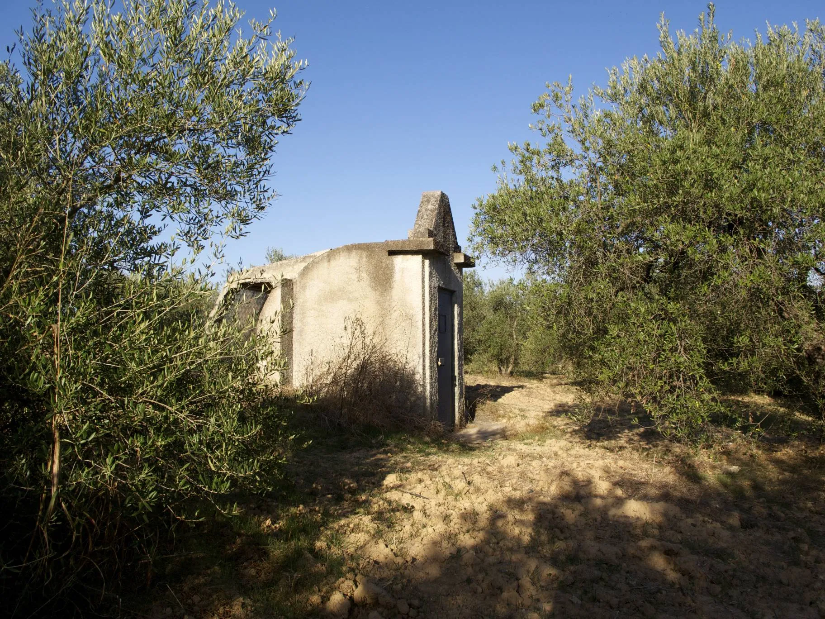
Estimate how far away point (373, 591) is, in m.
4.004
